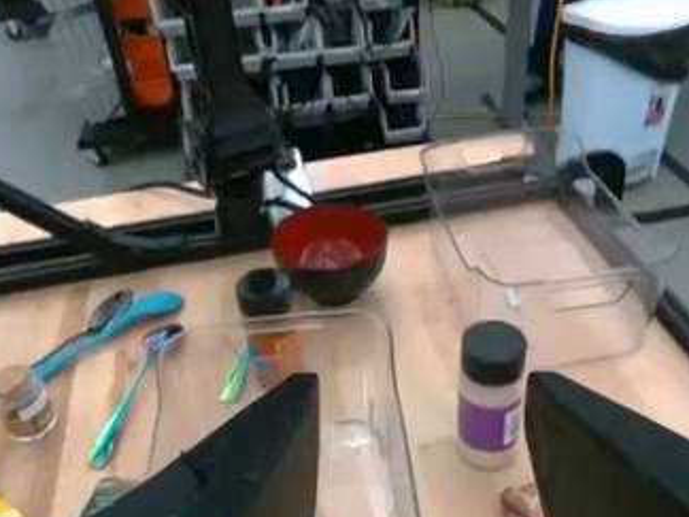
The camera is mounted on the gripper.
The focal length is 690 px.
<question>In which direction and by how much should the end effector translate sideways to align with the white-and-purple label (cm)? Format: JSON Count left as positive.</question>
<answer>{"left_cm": -8.5}</answer>
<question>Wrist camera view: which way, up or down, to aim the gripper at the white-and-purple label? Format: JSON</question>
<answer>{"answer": "down"}</answer>
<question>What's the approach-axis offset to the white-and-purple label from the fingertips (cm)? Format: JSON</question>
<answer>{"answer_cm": 32.4}</answer>
